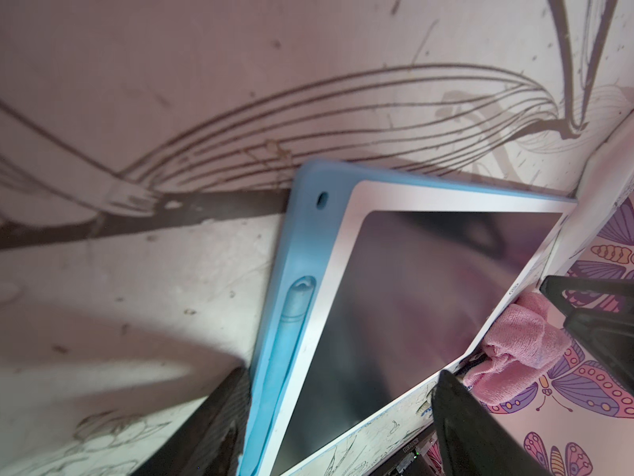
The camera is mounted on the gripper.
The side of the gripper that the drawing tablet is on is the right.
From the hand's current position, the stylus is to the left.
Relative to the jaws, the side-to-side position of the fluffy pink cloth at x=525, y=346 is 21.0cm to the right.
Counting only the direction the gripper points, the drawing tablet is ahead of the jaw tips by 2.7cm.
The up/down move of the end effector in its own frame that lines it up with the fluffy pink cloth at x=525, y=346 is 15.8cm down.
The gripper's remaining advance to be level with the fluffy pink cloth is 15.5cm.
